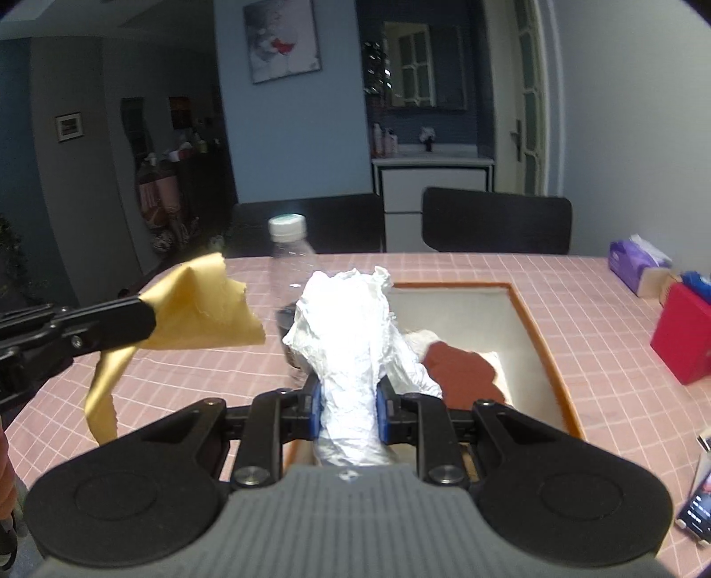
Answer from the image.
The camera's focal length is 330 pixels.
real distance the surface at <448, 249> to the pink checked tablecloth @ <222, 378> ... 25.1 inches
nearer of the surface at <448, 249> and the purple tissue pack @ <636, 262> ... the purple tissue pack @ <636, 262>
estimated 3D distance, the crumpled white cloth @ <347, 320> to the purple tissue pack @ <636, 262> ... 28.5 inches
the surface at <282, 187> → the yellow cloth @ <200, 311> length ... 82.6 inches
estimated 3D distance, the brown cloth @ <462, 369> to the surface at <337, 392> ... 7.5 inches
